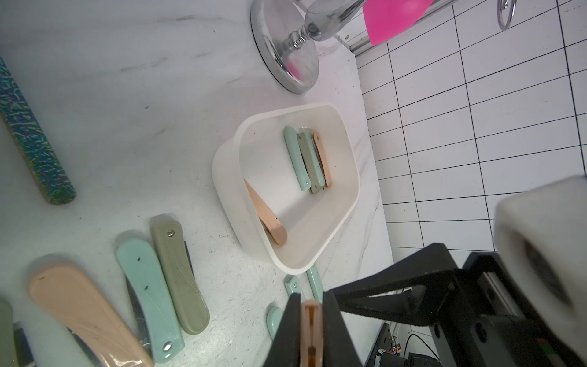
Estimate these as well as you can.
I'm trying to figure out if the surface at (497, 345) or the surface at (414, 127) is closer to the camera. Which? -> the surface at (497, 345)
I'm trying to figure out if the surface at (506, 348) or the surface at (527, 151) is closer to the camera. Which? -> the surface at (506, 348)
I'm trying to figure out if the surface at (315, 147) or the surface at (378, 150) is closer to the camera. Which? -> the surface at (315, 147)
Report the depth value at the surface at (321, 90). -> Looks like 17.4 in.
